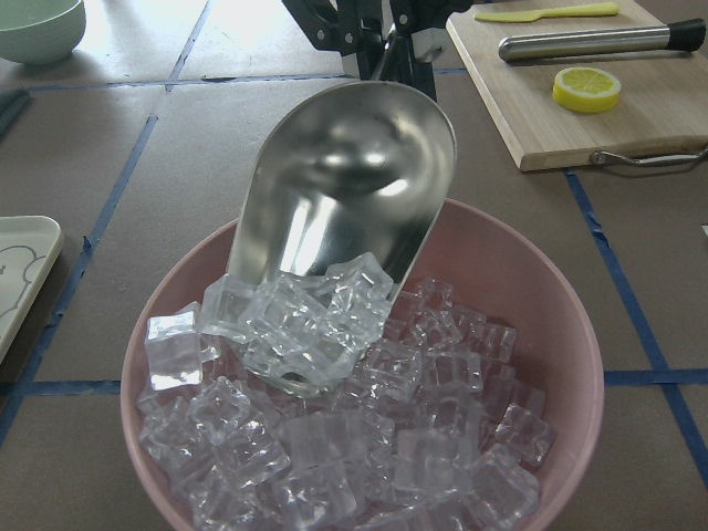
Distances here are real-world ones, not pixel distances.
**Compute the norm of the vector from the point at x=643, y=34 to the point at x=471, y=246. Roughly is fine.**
414 mm.

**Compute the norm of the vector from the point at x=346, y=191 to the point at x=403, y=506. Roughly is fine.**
136 mm.

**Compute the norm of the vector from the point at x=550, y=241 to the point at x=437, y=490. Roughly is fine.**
249 mm.

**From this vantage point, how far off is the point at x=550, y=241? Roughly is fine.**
392 mm.

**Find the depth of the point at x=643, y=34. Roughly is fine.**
535 mm.

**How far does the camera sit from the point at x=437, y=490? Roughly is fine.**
199 mm.

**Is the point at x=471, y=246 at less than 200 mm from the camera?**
No.

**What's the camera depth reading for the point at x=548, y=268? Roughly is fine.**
253 mm.

